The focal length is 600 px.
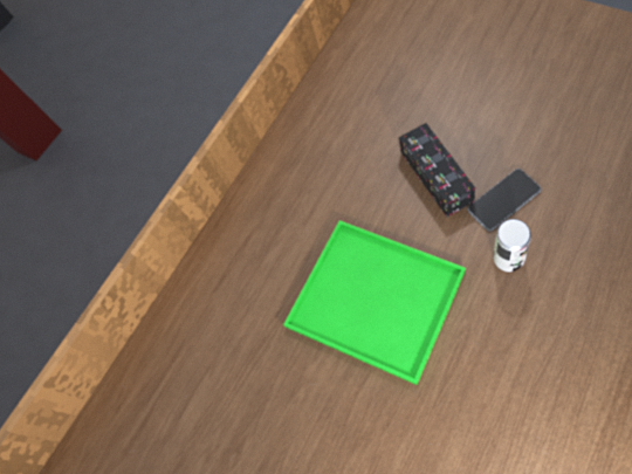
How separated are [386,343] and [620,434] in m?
0.468

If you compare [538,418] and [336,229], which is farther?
[336,229]

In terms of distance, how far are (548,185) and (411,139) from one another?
1.059ft

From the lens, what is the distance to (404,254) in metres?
1.273

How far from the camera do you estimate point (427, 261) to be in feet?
4.118

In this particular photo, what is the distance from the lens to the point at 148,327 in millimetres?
1332

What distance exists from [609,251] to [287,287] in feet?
2.252

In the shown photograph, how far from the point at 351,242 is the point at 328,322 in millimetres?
184

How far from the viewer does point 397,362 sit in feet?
3.872

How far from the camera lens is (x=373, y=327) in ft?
4.005

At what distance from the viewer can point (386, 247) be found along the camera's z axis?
128.9 centimetres

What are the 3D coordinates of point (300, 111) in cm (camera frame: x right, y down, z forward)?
(-3.8, -31.2, 149.6)

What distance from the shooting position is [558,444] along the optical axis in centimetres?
105.5

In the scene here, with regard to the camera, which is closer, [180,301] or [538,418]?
[538,418]

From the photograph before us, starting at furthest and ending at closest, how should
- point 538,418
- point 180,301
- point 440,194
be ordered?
1. point 180,301
2. point 440,194
3. point 538,418

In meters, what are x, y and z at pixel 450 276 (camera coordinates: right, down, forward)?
(0.281, 0.084, 1.230)

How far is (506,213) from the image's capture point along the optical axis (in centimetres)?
125.7
